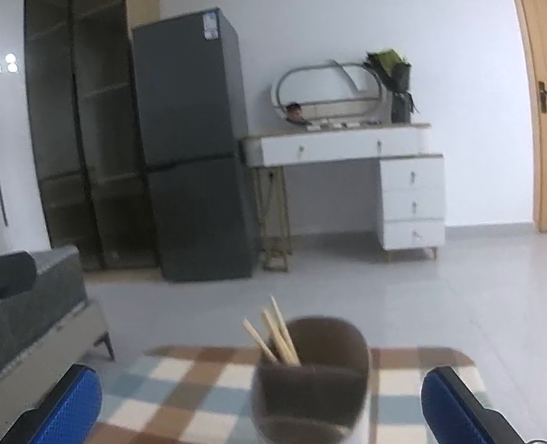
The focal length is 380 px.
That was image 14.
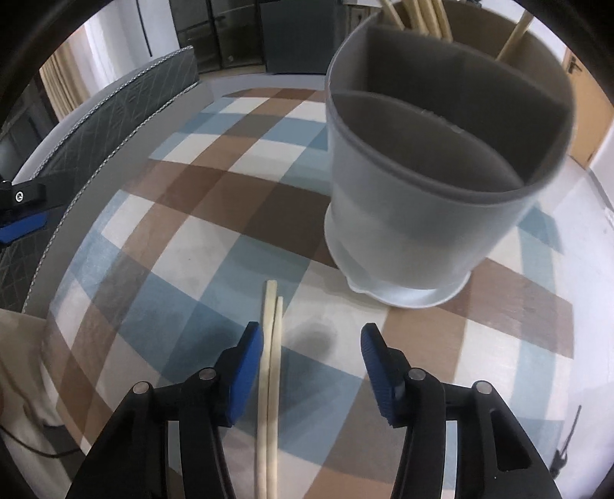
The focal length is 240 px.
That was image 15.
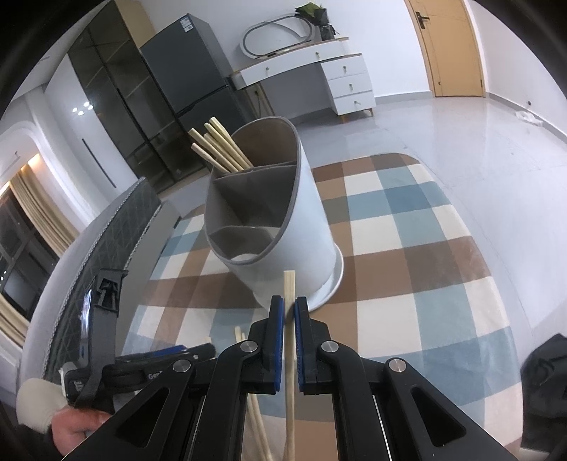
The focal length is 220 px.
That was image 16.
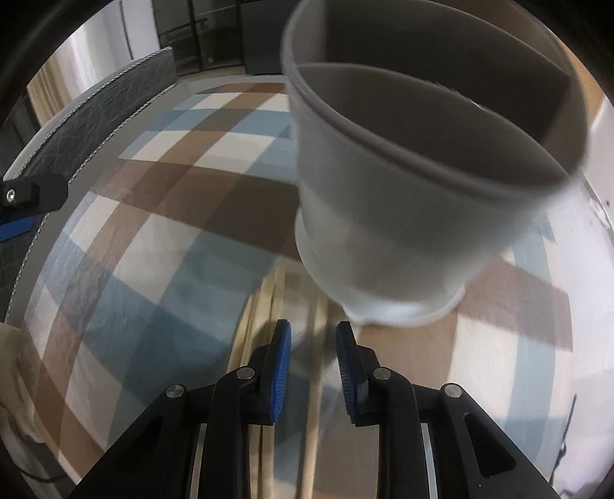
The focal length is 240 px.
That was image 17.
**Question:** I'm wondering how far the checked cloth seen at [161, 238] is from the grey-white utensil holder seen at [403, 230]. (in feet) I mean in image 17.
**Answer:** I get 0.6 feet.

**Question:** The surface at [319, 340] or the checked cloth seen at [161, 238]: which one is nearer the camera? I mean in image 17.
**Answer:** The surface at [319, 340] is nearer.

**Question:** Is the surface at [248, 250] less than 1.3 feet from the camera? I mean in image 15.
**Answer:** yes

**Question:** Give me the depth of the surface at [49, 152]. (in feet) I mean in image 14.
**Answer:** Roughly 6.6 feet.

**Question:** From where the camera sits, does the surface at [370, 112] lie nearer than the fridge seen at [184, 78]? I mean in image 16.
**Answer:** no

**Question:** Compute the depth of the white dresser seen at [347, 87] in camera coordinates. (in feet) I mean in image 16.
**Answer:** I'd say 4.2 feet.

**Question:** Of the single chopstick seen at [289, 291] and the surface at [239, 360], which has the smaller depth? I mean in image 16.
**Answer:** Closer: the surface at [239, 360]

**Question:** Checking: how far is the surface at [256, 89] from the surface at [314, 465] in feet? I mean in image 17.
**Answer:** Best guess: 1.5 feet.

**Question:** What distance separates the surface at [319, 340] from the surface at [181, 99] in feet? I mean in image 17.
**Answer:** Around 3.6 feet.

